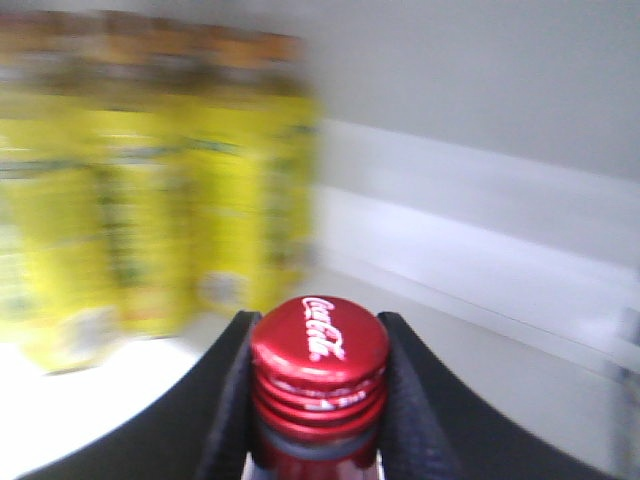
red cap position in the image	column 321, row 344
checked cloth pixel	Not in frame.
